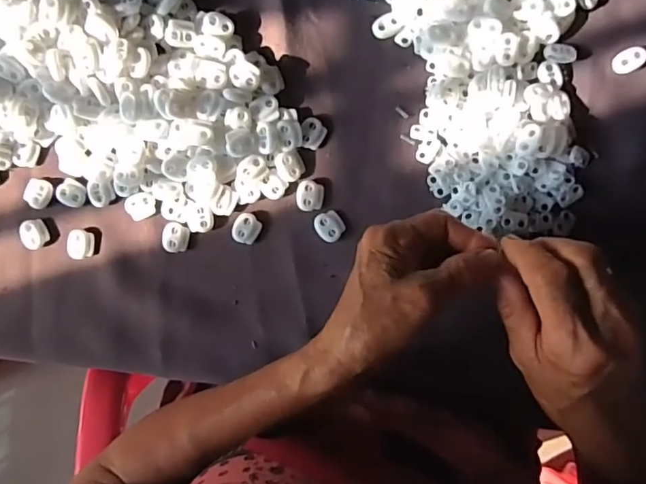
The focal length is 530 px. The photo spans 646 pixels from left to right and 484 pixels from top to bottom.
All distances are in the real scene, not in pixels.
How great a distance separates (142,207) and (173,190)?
2.9cm

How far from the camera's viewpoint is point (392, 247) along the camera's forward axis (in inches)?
11.97

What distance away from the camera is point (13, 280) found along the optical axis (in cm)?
39.8

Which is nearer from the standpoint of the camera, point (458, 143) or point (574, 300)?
point (574, 300)

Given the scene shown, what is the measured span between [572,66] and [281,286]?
0.865 feet

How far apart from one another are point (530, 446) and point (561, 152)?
201 mm

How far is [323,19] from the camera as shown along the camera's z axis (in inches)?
15.63

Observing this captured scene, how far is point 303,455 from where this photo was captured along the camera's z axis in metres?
0.288

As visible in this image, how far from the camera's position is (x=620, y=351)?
0.890 ft

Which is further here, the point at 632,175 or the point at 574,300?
the point at 632,175

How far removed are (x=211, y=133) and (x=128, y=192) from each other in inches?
3.15

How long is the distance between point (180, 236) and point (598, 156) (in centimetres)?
31.0

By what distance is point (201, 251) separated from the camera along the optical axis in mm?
396

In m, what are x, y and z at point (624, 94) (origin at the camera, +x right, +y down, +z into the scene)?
(0.214, -0.105, 0.398)

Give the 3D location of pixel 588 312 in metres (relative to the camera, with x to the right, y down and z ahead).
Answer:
(0.133, 0.036, 0.278)

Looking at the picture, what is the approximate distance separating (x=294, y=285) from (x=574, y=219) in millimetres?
208

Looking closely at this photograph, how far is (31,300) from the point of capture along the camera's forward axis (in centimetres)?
39.9

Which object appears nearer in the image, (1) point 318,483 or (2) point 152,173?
(1) point 318,483

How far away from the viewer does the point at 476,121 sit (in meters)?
0.391

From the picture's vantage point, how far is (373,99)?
398 millimetres

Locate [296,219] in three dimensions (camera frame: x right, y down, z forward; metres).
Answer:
(-0.021, -0.016, 0.395)
